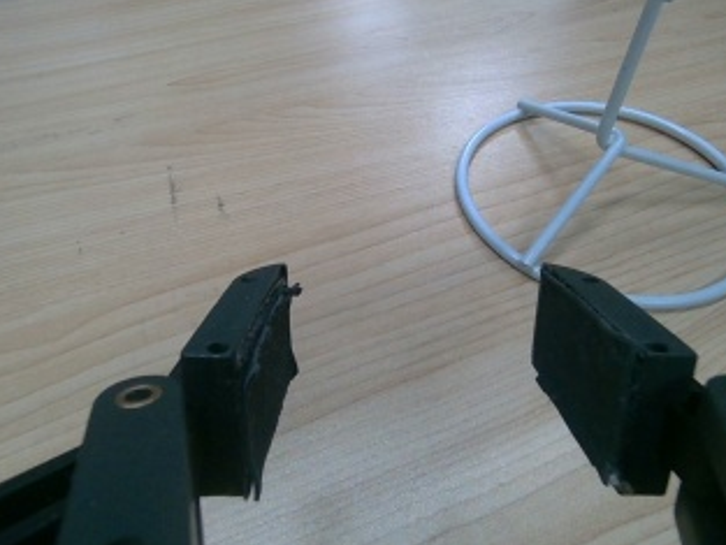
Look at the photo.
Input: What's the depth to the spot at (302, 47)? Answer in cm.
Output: 33.1 centimetres
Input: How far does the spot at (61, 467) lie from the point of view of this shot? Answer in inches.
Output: 2.5 inches
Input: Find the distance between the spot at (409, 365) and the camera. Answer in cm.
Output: 18.2 centimetres
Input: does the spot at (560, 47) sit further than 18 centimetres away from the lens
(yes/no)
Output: Yes
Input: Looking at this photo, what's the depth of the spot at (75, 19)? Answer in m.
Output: 0.365 metres
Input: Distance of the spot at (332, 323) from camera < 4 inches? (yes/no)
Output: No
